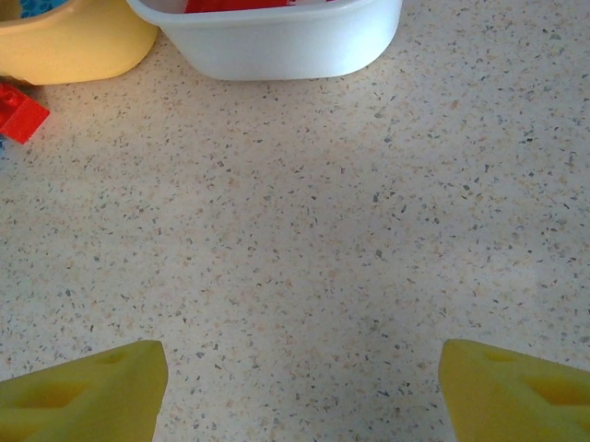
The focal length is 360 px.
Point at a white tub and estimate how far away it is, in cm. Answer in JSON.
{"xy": [330, 39], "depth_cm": 18.5}
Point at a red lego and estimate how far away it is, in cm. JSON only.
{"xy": [23, 115], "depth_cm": 25.6}
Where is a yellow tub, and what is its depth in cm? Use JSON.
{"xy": [87, 40], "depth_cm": 21.4}
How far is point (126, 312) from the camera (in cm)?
21.0
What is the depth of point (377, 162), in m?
0.207
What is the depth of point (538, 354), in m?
0.164
